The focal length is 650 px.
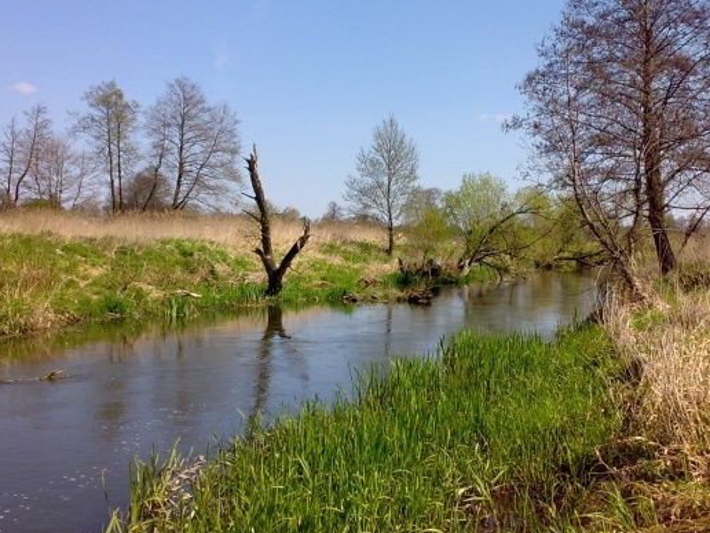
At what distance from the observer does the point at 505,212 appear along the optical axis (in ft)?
109

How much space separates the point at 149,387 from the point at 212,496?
4765 millimetres

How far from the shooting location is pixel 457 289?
25.8 metres

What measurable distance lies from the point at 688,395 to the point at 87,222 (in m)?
21.3

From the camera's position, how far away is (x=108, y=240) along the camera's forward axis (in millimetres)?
19843

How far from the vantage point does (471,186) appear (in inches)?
1423

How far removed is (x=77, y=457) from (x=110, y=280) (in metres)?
11.4

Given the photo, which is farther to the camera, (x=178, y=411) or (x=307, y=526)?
(x=178, y=411)

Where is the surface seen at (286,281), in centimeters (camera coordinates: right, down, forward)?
(-226, 51, 2141)

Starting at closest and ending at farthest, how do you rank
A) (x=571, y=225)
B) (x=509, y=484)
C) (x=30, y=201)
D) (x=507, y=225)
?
1. (x=509, y=484)
2. (x=571, y=225)
3. (x=507, y=225)
4. (x=30, y=201)

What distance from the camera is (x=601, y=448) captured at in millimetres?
5300

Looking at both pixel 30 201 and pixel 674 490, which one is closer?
pixel 674 490

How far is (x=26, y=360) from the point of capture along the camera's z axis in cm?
1074

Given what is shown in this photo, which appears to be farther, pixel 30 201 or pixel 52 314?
pixel 30 201

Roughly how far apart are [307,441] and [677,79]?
43.5 feet

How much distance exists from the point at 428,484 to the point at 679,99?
42.7ft

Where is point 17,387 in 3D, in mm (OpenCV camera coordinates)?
(-4707, 1688, 8922)

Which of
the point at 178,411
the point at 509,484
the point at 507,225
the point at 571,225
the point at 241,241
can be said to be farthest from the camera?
the point at 507,225

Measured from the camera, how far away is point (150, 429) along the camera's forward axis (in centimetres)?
717

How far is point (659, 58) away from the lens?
1462 centimetres

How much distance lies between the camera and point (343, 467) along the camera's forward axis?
452 cm

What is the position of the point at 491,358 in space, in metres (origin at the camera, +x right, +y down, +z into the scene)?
(1.76, 1.19, 8.28)

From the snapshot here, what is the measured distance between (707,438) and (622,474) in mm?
632
